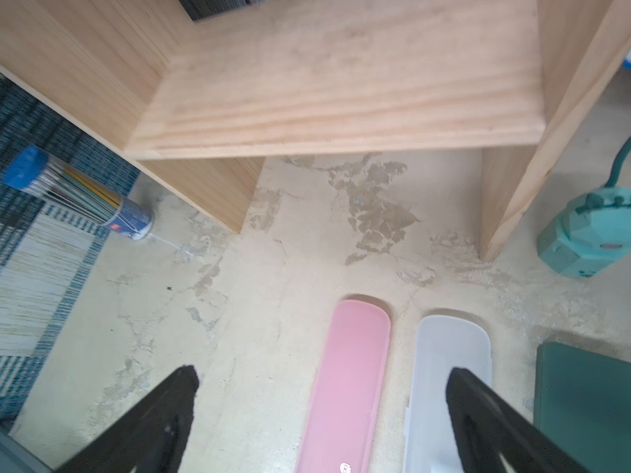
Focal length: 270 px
<question>Would lifting the green case seen at (589, 408) straight up in the picture leave it on the left side of the image?</question>
<answer>no</answer>
<question>If this photo were rotated 180 degrees, would the teal toy seen at (607, 220) end up left of centre?</question>
<answer>yes</answer>
